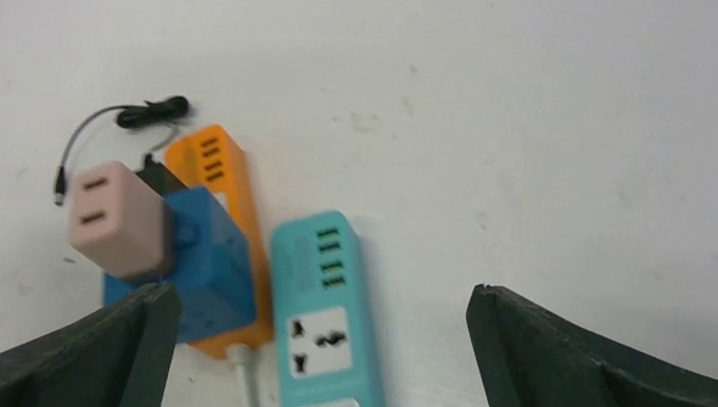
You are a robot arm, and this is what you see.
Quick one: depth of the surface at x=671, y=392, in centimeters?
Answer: Around 7.2 cm.
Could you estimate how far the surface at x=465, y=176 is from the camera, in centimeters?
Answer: Around 34.0 cm.
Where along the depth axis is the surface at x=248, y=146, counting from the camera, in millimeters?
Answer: Around 400 mm.
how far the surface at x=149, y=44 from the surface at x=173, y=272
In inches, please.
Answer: Around 12.9 in.
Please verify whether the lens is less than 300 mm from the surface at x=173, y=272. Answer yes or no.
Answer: Yes.
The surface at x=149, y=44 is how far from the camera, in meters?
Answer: Around 0.499 m.
